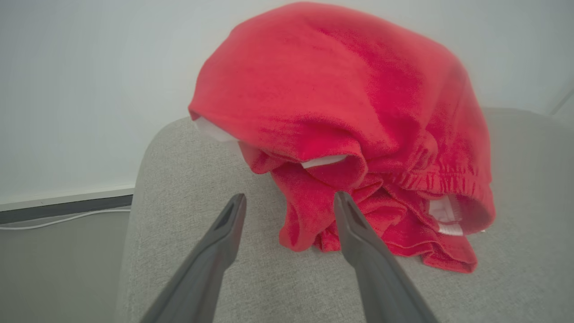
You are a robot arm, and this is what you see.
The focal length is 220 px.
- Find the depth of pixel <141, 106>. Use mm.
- 471 millimeters.
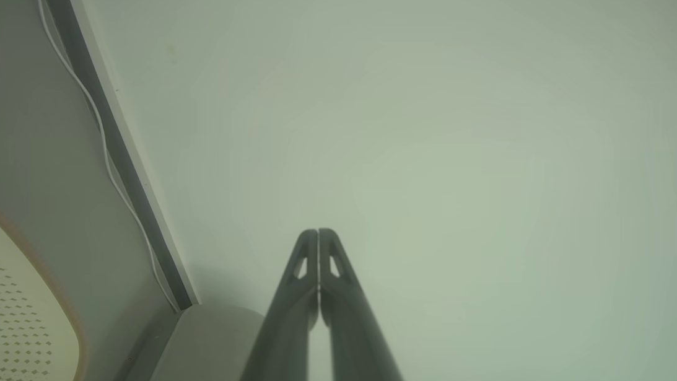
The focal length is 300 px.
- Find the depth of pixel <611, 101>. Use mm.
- 618 millimeters.
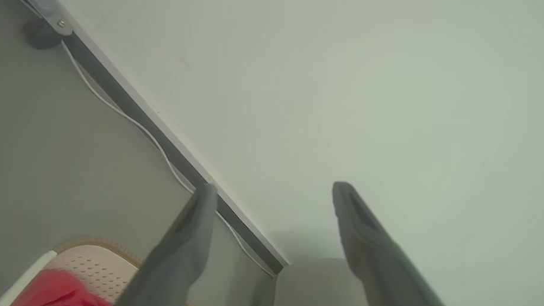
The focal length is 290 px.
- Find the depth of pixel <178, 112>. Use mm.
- 720 millimeters.
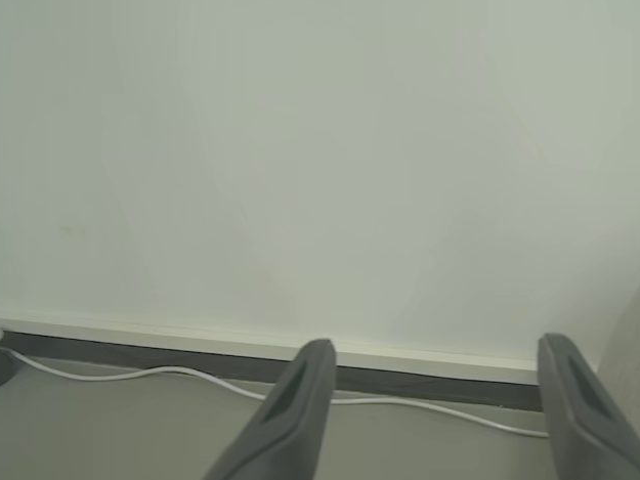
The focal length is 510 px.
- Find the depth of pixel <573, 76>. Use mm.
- 365 millimeters.
